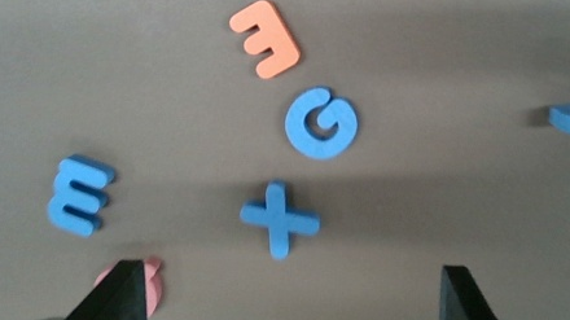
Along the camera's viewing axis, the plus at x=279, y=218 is 240 mm out.
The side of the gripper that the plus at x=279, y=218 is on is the left.
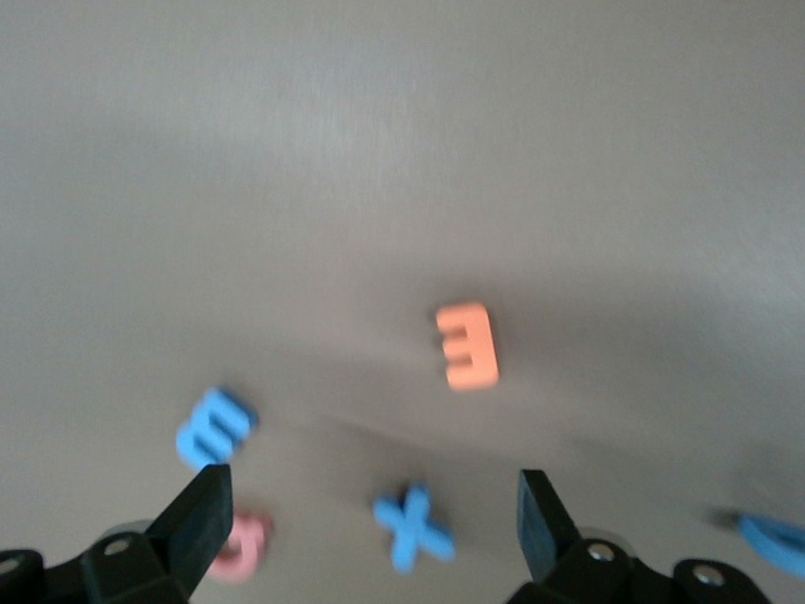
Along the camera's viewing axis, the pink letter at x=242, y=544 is 227 mm out.
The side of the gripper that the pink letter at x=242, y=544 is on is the left.
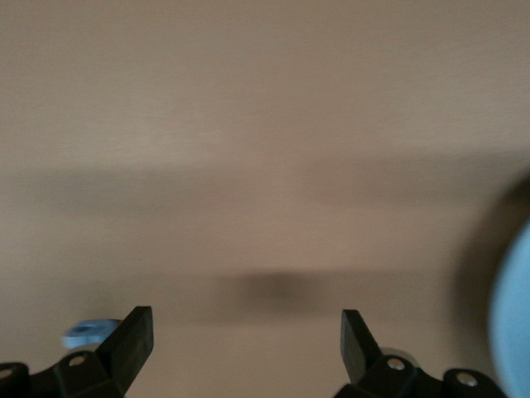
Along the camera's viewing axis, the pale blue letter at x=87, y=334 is 214 mm out.
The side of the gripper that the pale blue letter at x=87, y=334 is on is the left.
